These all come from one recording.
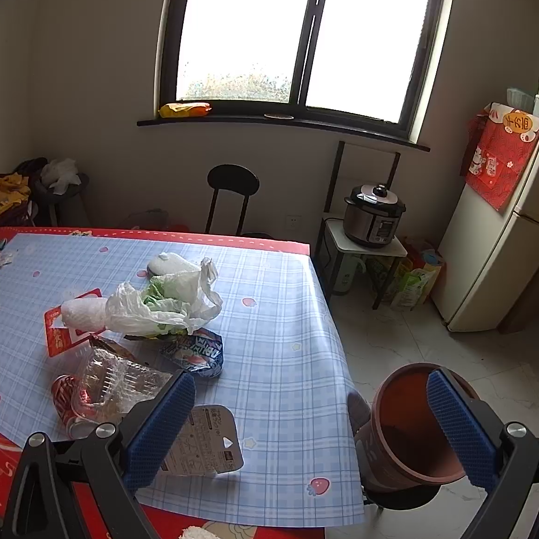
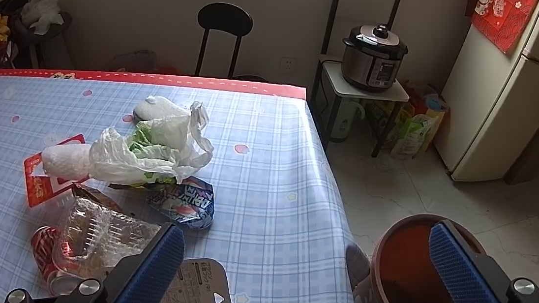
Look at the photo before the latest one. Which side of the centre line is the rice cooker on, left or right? right
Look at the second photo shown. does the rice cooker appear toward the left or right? right
